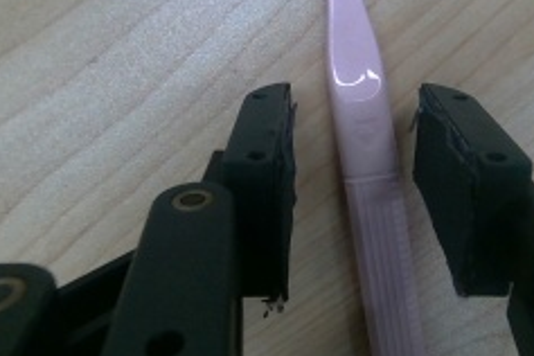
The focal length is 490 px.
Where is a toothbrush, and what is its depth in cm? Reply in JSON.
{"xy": [354, 68], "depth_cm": 10.8}
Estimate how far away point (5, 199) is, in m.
0.112
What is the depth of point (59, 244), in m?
0.114
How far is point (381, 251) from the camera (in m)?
0.112
